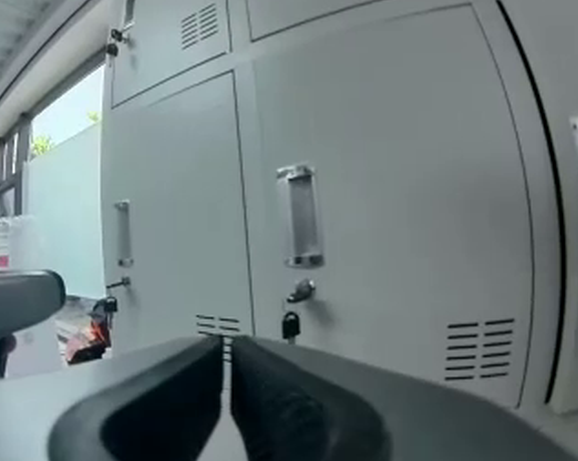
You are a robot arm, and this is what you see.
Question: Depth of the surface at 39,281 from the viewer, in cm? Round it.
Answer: 10 cm

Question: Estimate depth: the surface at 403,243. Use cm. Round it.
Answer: 26 cm

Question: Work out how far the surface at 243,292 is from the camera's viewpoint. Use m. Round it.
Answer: 0.32 m

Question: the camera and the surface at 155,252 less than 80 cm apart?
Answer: Yes

